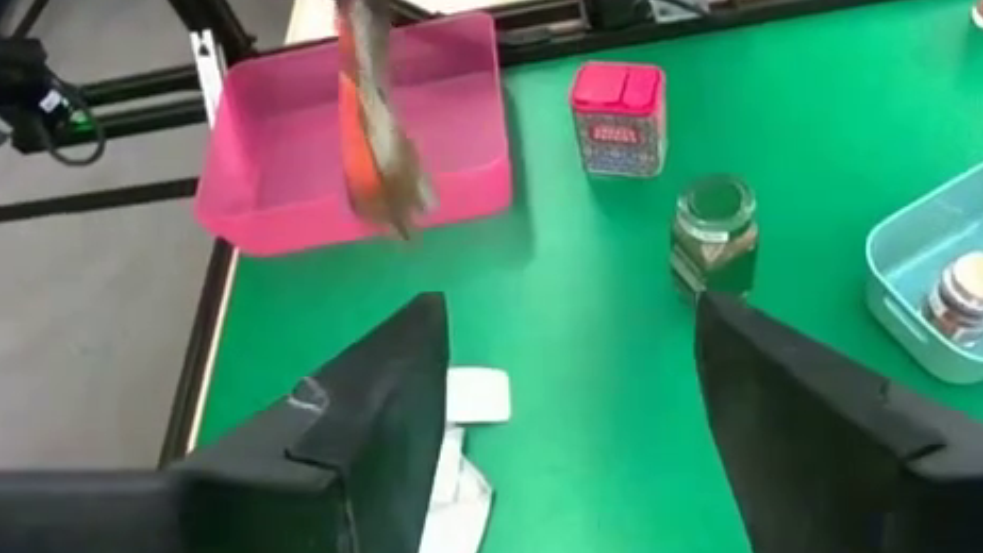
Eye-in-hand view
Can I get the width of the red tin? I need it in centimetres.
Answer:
6.7
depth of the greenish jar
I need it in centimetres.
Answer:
40.2
